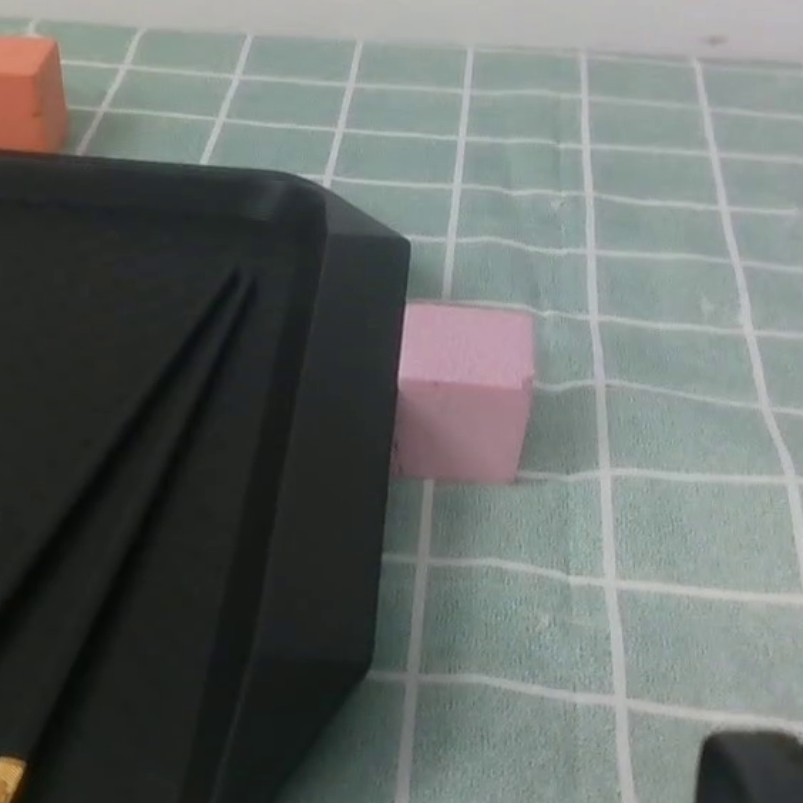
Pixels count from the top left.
What's the z-distance of the small pale pink cube @ (462, 389) from the camera (metres)?
=> It's roughly 0.313 meters from the lens.
What's the grasp width for the small pale pink cube @ (462, 389) (metres)?
=> Around 0.032 meters across.
